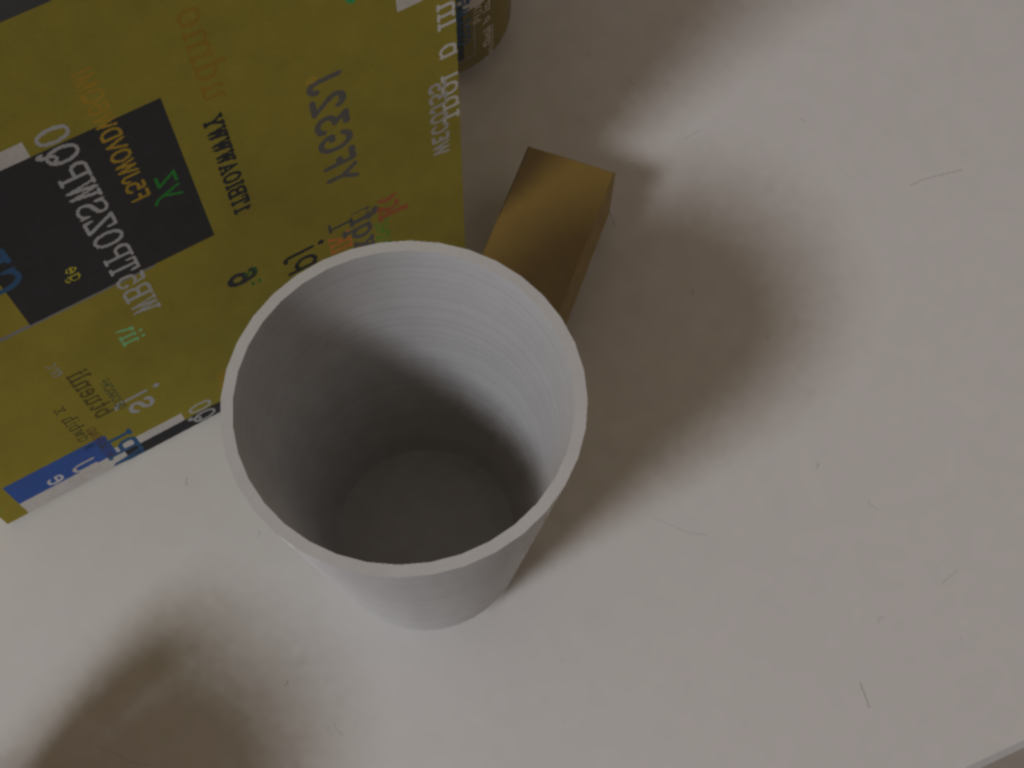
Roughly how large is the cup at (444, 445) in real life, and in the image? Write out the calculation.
True size: about 9.0 cm
Edge pixels: (272, 295), (540, 528)
Size in pixels = sqrt((540 - 272)^2 + (528 - 295)^2) = 355 px
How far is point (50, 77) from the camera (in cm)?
25.5
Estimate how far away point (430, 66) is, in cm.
32.4
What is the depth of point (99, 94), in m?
0.267
